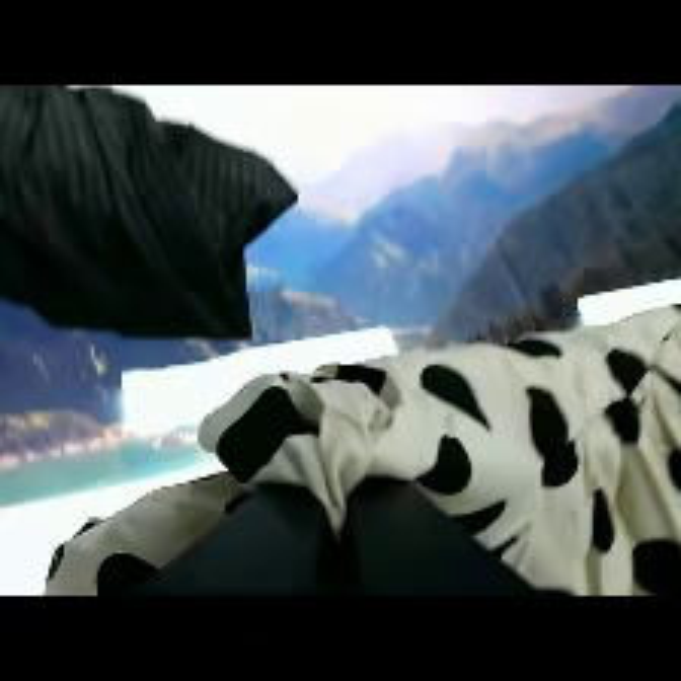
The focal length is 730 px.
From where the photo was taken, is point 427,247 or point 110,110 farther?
point 427,247

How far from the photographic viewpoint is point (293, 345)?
2.253 ft

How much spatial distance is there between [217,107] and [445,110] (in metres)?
0.287

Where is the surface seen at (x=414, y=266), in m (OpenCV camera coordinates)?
(0.104, -0.093, 0.777)

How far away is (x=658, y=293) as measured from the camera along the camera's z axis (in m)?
0.858

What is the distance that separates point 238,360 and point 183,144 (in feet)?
0.642

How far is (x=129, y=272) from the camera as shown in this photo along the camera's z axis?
564 mm

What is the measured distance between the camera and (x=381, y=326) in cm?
72.2

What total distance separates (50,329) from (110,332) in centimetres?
4.9

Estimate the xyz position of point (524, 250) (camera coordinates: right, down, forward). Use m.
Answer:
(0.235, -0.116, 0.829)

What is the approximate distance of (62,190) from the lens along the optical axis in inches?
21.25

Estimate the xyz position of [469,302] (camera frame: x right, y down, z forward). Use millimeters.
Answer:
(160, -53, 768)

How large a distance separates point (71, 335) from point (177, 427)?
0.116 m

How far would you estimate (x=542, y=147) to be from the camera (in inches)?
36.24

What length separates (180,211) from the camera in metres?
0.569

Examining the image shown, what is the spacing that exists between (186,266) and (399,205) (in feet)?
1.061

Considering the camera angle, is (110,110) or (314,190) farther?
(314,190)

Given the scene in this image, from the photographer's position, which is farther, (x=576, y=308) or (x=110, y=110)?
(x=576, y=308)

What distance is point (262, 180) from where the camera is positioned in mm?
649

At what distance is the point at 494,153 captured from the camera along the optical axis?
35.14 inches

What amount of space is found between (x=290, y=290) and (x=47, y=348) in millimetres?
235
